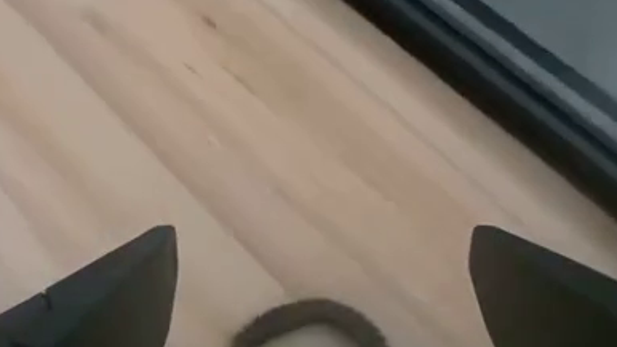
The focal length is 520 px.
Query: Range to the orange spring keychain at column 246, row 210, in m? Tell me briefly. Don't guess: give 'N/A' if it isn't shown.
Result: N/A
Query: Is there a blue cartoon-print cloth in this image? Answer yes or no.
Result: no
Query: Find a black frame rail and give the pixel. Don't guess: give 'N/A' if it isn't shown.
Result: column 525, row 109
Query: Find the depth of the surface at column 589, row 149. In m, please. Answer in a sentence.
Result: From the viewpoint of this photo, the surface at column 589, row 149 is 0.248 m away.
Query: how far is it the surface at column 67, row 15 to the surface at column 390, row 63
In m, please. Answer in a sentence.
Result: Measured point to point, the surface at column 67, row 15 and the surface at column 390, row 63 are 0.163 m apart.
